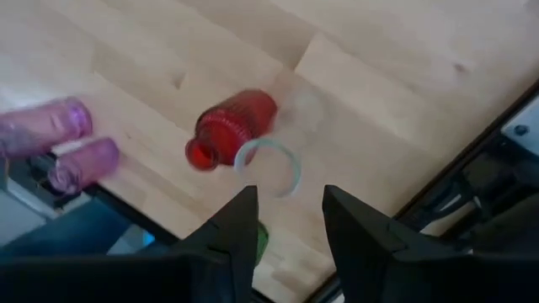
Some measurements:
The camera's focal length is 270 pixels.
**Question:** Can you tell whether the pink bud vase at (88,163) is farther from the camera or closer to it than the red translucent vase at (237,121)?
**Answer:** farther

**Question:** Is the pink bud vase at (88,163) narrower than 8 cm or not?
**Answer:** yes

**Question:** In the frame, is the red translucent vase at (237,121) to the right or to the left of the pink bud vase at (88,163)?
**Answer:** right

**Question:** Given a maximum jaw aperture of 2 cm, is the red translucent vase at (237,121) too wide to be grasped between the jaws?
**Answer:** yes

